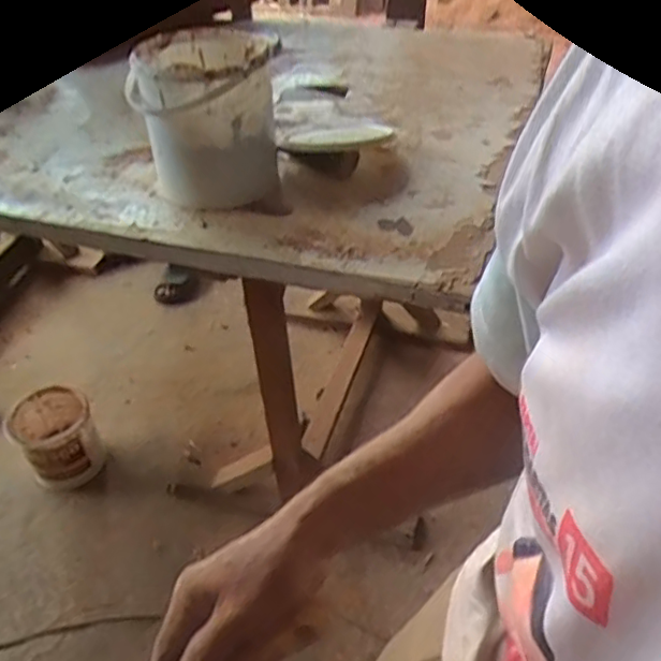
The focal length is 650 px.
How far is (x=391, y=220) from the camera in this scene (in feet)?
2.82

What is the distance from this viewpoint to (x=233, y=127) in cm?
83.3

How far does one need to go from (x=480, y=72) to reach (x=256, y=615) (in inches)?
42.31

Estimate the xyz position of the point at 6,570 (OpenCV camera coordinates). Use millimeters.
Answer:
(-698, 517, 1410)

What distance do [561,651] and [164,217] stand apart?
0.73 meters

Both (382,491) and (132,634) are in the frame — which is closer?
(382,491)

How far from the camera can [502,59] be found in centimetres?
123.8

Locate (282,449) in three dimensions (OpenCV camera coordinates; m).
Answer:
(-0.099, 0.246, 1.355)

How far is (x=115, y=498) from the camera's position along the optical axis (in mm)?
1565

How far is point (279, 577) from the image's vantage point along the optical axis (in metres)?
0.42

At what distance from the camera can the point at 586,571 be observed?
246 millimetres

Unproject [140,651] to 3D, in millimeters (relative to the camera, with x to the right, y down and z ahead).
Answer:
(-373, 630, 1282)

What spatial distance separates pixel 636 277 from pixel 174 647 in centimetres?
37.4

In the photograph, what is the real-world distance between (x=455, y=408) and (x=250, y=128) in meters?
0.51

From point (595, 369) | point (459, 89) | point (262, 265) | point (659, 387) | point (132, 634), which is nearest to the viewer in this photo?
point (659, 387)

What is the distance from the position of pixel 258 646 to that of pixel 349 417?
1273mm

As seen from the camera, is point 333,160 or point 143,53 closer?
point 143,53

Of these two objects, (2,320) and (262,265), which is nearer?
(262,265)

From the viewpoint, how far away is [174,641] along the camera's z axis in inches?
16.91

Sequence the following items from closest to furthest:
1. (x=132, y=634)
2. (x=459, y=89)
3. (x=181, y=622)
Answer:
(x=181, y=622)
(x=459, y=89)
(x=132, y=634)

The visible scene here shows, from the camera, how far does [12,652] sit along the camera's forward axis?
1.29 m

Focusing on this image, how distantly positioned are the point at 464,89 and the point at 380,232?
46.8 cm

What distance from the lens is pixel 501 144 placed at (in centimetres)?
100.9
